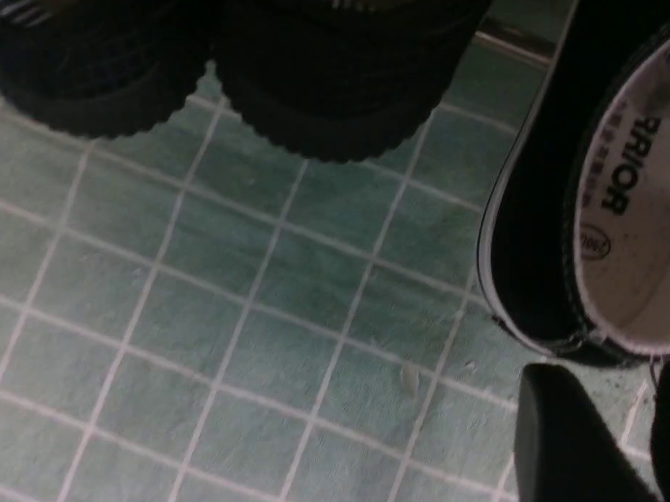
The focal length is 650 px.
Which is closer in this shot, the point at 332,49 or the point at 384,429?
the point at 332,49

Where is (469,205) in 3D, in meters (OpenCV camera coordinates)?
(0.064, -0.022, 0.310)

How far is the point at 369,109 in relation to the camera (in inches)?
8.34

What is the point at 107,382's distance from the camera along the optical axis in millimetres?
311

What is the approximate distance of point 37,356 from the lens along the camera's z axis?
1.024 feet

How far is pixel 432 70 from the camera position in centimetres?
20.6

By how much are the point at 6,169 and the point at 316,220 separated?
0.490 ft

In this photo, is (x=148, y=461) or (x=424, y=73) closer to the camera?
(x=424, y=73)

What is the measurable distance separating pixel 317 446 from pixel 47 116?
0.182 m

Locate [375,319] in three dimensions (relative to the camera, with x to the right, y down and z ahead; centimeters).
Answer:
(1.9, 3.3, 30.9)

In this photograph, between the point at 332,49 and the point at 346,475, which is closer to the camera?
the point at 332,49

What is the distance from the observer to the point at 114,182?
0.315 meters

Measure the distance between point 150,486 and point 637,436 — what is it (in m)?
0.230

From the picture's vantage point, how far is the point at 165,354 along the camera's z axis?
1.019 feet

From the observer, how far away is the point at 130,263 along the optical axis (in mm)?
314

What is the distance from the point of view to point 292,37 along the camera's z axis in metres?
0.190

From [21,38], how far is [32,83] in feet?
0.062

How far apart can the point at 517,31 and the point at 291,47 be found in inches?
6.33

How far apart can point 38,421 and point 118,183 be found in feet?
0.387

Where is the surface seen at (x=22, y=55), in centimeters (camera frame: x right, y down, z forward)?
(-9.6, -6.1, 20.6)

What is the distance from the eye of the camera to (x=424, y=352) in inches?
12.10
